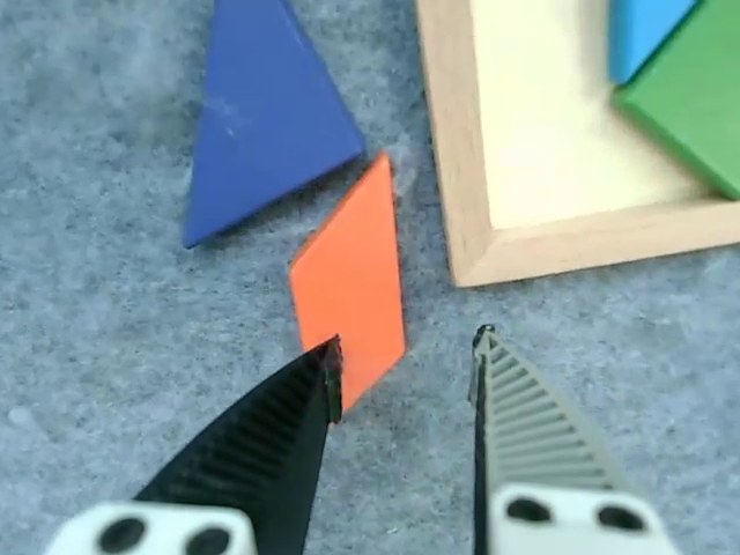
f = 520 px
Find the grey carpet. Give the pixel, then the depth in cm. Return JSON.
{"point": [104, 347], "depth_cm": 13.9}
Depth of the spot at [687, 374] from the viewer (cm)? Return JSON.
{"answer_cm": 14.0}
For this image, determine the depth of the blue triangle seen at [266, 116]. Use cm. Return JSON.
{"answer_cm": 10.6}
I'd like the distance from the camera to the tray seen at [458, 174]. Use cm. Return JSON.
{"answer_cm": 11.2}
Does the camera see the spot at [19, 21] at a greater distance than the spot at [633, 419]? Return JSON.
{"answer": false}
